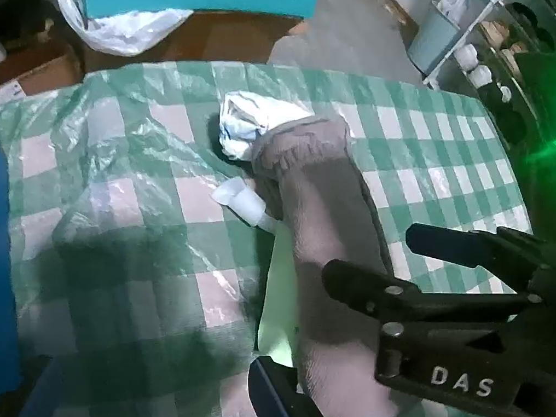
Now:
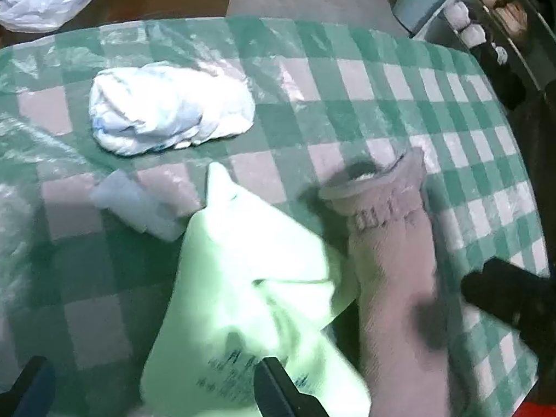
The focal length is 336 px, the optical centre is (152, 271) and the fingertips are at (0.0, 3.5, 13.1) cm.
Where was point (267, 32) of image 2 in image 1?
[328, 82]
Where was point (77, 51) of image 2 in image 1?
[194, 79]
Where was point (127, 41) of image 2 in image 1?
[232, 77]
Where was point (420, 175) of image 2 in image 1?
[436, 199]
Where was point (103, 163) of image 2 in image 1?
[220, 170]
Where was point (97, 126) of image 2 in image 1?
[225, 133]
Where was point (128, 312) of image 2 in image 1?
[243, 285]
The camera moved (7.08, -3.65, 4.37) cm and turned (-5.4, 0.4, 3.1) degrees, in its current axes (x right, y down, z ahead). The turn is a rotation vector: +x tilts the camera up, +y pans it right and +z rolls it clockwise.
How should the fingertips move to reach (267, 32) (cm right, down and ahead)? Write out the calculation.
Same point in image 1: (328, 82)
Lens distortion: too large to triangulate
Estimated depth ≈ 18.7 cm
Right of the camera ≈ 8.3 cm
Down from the camera ≈ -17.3 cm
From the fingertips = (right, down, depth) - fingertips = (8.3, -17.3, 18.7) - (0.0, 3.5, 13.1) = (8.3, -20.8, 5.6) cm
Between the fingers? no
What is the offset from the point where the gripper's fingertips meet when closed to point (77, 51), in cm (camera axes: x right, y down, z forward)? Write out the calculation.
Same point in image 1: (194, 79)
Lens distortion: too large to triangulate
Estimated depth ≈ 17.7 cm
Right of the camera ≈ -4.8 cm
Down from the camera ≈ -14.0 cm
From the fingertips = (right, down, depth) - fingertips = (-4.8, -14.0, 17.7) - (0.0, 3.5, 13.1) = (-4.8, -17.5, 4.6) cm
Between the fingers? no
